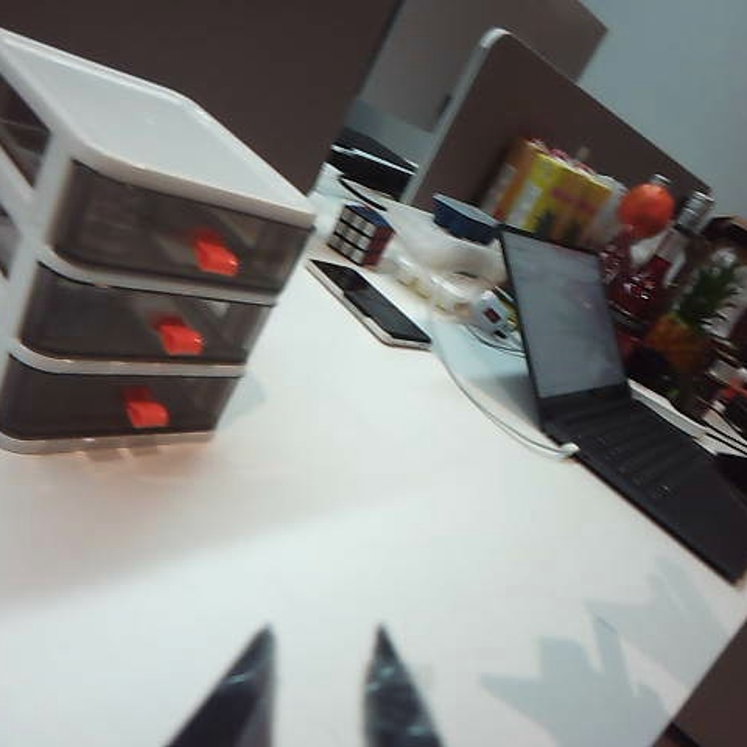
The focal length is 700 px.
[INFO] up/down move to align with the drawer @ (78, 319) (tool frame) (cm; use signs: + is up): -5.8
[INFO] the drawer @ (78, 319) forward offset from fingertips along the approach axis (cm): 23.5
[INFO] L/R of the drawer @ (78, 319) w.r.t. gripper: left
